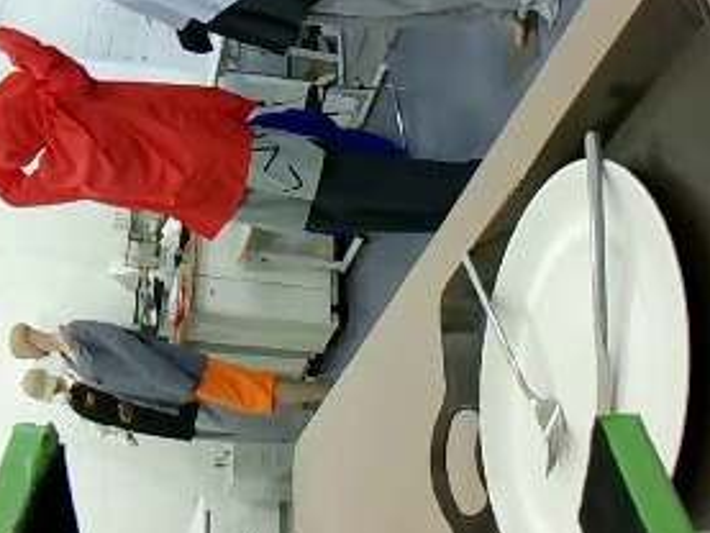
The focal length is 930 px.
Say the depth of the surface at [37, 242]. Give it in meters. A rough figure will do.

5.72 meters

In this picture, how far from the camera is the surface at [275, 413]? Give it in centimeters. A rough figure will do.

448 centimeters

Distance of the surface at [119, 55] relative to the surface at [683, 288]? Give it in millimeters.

4321 millimeters

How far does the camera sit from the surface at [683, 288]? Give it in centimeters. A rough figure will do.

43 centimeters

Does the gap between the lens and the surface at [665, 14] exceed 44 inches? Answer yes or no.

No

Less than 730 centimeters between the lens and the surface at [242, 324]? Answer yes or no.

Yes

